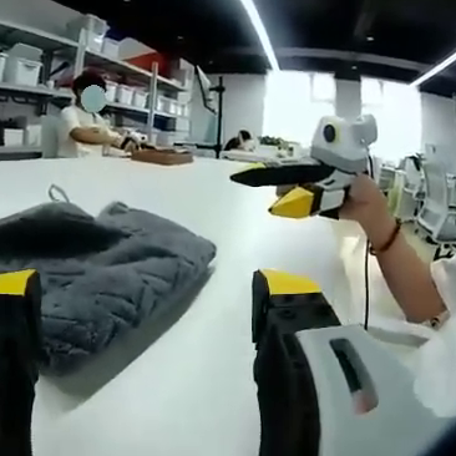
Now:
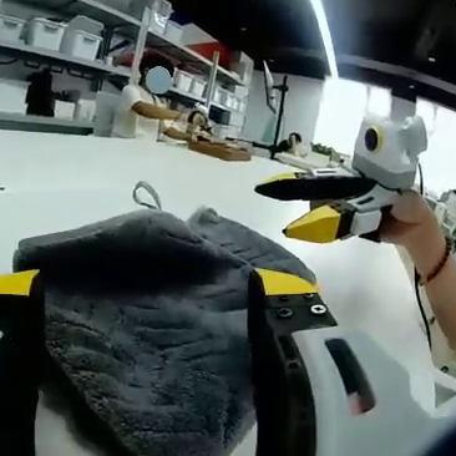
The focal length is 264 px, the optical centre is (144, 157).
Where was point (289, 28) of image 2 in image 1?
[225, 30]
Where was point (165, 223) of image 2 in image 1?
[66, 208]
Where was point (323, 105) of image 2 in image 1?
[267, 98]
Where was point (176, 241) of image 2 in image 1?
[75, 220]
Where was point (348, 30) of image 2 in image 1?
[283, 24]
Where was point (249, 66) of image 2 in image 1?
[190, 72]
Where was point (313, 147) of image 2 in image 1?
[261, 140]
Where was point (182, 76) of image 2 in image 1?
[123, 90]
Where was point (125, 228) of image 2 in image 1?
[38, 213]
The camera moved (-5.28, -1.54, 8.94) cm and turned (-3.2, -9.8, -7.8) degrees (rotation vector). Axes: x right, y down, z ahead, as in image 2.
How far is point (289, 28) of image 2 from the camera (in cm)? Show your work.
In image 1: (225, 30)
Lens distortion: too large to triangulate
Estimated depth ≈ 350.5 cm
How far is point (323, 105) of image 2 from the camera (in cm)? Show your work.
In image 1: (267, 98)
Lens distortion: too large to triangulate
Estimated depth ≈ 438.6 cm
